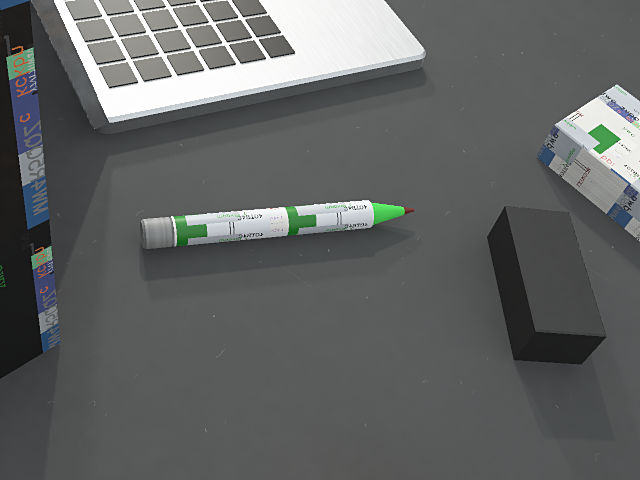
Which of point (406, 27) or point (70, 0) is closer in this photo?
point (70, 0)

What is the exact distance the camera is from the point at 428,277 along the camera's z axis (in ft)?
1.331

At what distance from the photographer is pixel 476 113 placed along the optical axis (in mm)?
492

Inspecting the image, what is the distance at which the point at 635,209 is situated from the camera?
44.3cm

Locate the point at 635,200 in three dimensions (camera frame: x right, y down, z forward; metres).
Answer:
(0.171, -0.021, 0.441)

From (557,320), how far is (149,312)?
0.184 meters

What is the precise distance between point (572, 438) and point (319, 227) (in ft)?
0.499

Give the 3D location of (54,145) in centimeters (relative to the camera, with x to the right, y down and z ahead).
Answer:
(-13.4, -4.8, 41.0)

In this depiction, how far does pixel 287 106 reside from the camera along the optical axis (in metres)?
0.462

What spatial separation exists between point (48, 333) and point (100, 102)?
139mm

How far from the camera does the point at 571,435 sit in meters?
0.366

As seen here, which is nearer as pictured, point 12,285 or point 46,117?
point 12,285

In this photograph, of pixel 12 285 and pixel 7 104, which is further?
pixel 12 285

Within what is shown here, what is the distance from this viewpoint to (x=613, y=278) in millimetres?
431

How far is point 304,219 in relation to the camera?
0.396 metres

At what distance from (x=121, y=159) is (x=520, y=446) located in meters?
0.237

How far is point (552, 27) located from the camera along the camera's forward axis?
56.6 centimetres
